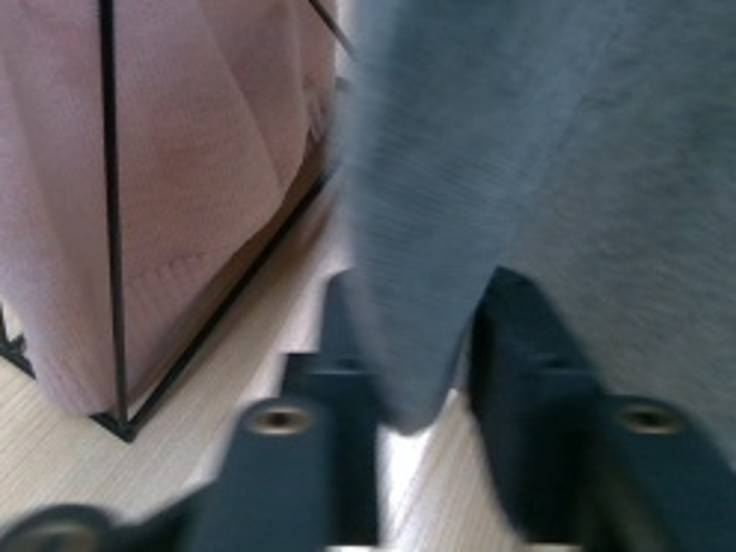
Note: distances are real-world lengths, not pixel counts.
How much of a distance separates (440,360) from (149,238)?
141mm

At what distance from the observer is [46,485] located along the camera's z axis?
0.752 feet

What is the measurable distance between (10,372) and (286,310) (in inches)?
4.39

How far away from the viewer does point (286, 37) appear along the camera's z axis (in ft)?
0.738

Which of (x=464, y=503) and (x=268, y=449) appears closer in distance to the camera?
(x=268, y=449)

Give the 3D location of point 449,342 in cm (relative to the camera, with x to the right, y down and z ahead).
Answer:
(1.1, 0.9, 8.9)

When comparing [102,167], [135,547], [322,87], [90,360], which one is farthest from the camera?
[322,87]

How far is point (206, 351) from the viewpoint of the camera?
0.828ft

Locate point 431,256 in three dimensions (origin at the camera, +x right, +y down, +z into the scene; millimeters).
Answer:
(8, -2, 82)

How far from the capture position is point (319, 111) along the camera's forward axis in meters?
0.283

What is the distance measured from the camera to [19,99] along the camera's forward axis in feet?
0.454

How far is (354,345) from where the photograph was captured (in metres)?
0.087

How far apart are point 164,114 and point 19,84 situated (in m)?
0.048

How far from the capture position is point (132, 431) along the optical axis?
23.7 cm

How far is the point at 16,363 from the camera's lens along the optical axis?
0.823 ft

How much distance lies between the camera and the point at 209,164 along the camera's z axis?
0.676 feet

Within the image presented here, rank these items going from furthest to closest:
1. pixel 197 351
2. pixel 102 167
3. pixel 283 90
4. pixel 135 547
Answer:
pixel 197 351, pixel 283 90, pixel 102 167, pixel 135 547

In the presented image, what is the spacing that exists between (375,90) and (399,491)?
0.596 feet

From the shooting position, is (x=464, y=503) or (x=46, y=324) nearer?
(x=46, y=324)

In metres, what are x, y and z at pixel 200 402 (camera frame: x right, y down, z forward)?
(-0.064, 0.048, 0.242)

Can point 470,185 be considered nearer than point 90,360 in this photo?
Yes

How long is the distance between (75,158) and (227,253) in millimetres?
82

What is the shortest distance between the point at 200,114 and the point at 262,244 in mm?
90
